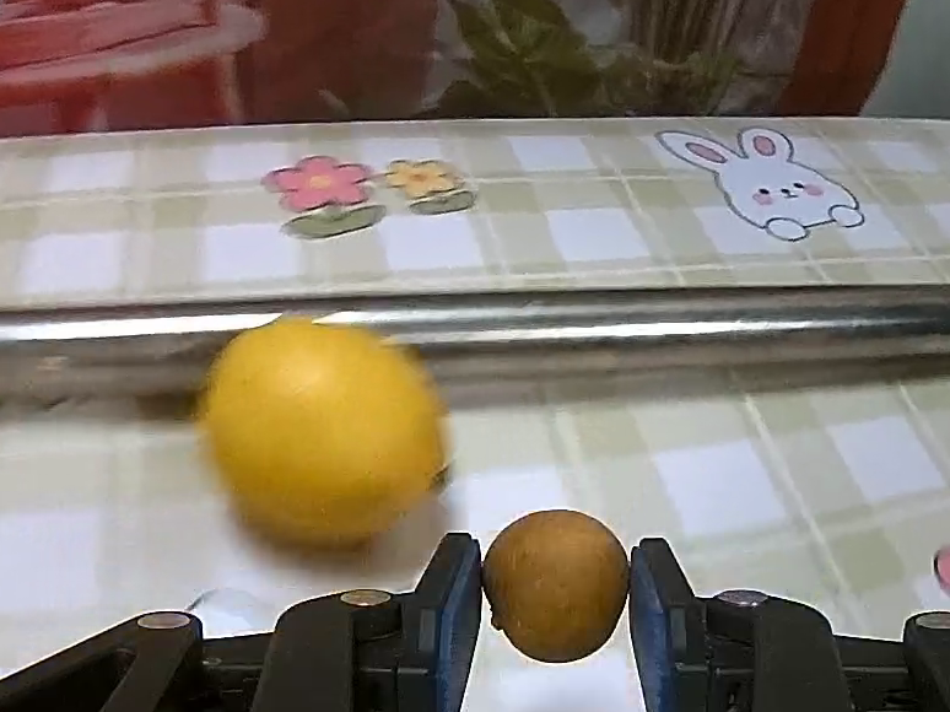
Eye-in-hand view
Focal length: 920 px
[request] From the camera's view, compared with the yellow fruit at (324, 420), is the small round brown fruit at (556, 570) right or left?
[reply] right
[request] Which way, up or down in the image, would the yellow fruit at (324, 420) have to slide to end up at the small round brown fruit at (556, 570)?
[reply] down
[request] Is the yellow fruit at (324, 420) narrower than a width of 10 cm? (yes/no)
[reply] yes
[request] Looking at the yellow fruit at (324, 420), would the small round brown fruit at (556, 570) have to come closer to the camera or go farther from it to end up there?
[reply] farther
